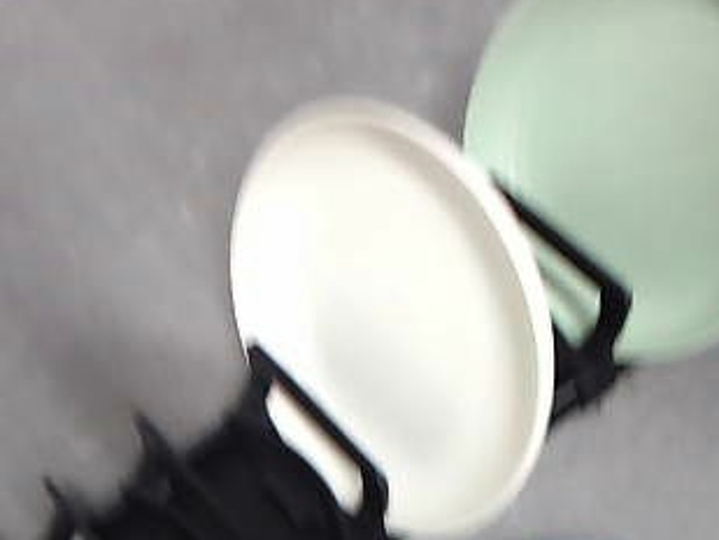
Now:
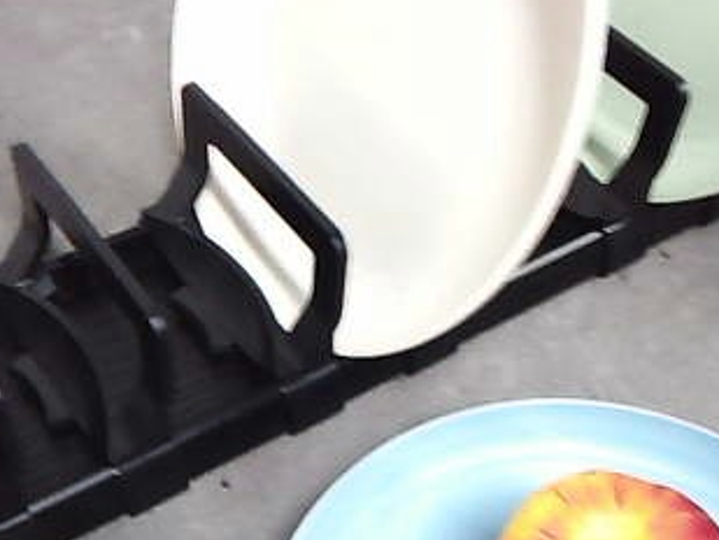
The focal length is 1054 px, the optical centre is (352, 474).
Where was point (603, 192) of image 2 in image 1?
[576, 357]
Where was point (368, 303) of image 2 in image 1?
[407, 488]
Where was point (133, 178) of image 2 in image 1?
[208, 360]
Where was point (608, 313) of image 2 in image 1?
[588, 446]
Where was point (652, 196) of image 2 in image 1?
[616, 358]
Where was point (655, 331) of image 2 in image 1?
[625, 459]
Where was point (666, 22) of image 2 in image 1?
[614, 209]
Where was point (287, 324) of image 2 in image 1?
[348, 509]
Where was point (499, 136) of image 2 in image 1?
[487, 396]
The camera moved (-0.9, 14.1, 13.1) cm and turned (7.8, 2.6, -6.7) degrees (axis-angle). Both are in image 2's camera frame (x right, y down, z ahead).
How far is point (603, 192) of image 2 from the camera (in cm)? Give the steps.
In image 1: (576, 357)
Lens distortion: small
Without the rotation = (576, 357) rotated by (-7.8, -2.6, 6.7) degrees = (529, 525)
Disparity in y = 525 - 192 = 333 px
Pixels from centre = 525 - 474 = 51 px
Depth = (focal length · move down - pixels from centre · move ahead) / disparity = (1054 · 14.1 - 51 · 13.1) / 333 = (14861.4 - 668.1) / 333 = 14193.3 / 333 = 42.6 cm
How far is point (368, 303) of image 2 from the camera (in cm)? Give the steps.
In image 1: (407, 488)
Lens distortion: small
Without the rotation = (407, 488) rotated by (-7.8, -2.6, 6.7) degrees = (349, 636)
Disparity in y = 636 - 303 = 333 px
Pixels from centre = 636 - 474 = 162 px
Depth = (focal length · move down - pixels from centre · move ahead) / disparity = (1054 · 14.1 - 162 · 13.1) / 333 = (14861.4 - 2122.2) / 333 = 12739.2 / 333 = 38.3 cm
